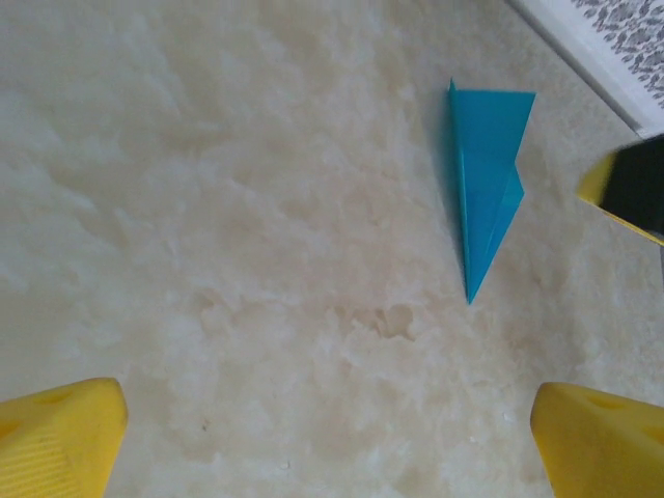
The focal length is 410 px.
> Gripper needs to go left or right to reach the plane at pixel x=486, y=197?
right
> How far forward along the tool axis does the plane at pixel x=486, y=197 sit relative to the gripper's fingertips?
around 0.281 meters
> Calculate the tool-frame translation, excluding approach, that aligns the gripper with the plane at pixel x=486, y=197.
0.141 meters right; 0.044 meters down
